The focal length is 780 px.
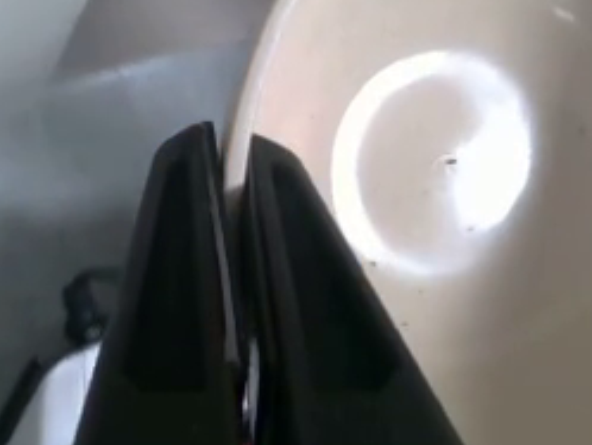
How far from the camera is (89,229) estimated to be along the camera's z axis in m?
0.81

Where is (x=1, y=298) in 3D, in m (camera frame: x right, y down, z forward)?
(-0.299, 0.078, 0.755)

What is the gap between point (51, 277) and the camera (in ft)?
2.58

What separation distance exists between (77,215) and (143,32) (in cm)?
20.7

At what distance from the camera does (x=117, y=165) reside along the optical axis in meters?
0.84

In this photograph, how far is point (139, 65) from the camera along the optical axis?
86.7cm

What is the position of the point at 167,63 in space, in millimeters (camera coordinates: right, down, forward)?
(-151, -185, 888)

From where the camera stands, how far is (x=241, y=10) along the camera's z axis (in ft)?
2.75

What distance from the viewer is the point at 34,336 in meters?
0.77

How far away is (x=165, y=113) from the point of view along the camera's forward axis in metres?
0.88

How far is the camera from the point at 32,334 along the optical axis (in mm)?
766

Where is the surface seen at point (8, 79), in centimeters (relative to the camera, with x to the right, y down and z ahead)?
(-22.4, -11.1, 57.5)

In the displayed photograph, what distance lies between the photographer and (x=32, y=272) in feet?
2.54
